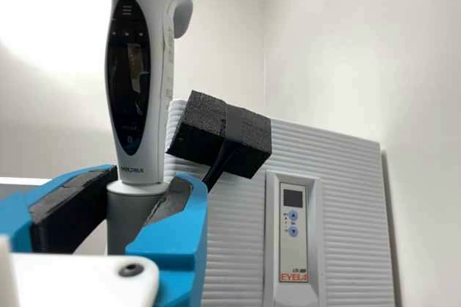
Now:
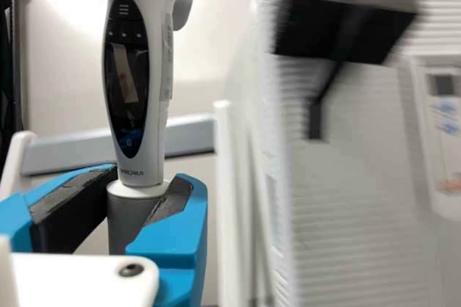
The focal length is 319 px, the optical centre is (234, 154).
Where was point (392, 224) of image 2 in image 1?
[239, 302]
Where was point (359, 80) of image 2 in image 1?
[235, 183]
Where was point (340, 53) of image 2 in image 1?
[217, 167]
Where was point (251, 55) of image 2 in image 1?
hidden
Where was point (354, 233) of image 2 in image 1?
out of view
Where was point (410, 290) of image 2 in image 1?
out of view
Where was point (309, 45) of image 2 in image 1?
[198, 156]
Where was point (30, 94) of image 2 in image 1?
out of view
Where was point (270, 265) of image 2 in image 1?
out of view
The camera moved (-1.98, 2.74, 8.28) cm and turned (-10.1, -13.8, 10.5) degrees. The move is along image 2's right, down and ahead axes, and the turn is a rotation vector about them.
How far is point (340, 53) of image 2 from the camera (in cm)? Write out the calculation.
Same point in image 1: (217, 167)
Lens distortion: small
Corrected for the turn = (217, 167) rotated by (10.1, 13.8, -10.5) degrees = (292, 106)
Parallax in y = 106 − 53 = 53 px
Pixels from centre = 106 − 154 = -48 px
Depth = (focal length × move down − pixels from centre × move ahead) / parallax = (319 × 2.74 − (-48) × 8.28) / 53 = (874.06 − (-397.44)) / 53 = 1271.5 / 53 = 24.0 cm
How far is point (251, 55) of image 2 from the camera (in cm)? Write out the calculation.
Same point in image 1: hidden, so can't triangulate
Depth ≈ 34.2 cm
